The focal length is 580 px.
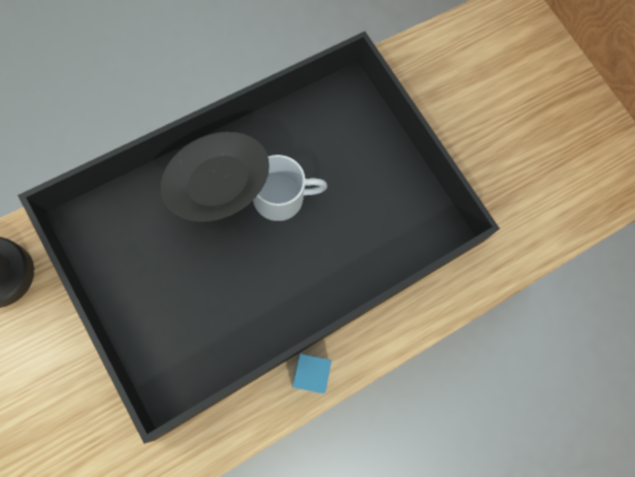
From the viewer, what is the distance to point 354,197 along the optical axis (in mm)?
970

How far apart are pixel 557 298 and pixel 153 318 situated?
1.23m

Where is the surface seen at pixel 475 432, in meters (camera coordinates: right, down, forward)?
(0.428, 0.524, 1.554)

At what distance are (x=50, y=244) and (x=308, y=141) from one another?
1.411 ft

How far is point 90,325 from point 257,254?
264 millimetres

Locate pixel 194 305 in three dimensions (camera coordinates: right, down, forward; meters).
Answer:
(-0.188, 0.103, 0.903)

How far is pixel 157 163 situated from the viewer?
3.157 ft

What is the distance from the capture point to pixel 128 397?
796 mm

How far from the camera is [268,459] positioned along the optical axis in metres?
1.50

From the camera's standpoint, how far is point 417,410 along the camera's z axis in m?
1.56

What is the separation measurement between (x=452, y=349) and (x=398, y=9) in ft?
3.64

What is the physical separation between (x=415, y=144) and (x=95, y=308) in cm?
58.0

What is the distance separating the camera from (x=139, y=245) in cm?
92.3

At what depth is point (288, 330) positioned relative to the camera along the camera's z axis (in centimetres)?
90.2

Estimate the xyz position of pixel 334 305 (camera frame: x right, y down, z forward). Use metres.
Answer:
(0.028, 0.106, 0.917)

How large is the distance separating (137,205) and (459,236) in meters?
0.53

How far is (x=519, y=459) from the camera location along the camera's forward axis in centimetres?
154.2

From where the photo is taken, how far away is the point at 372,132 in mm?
1004
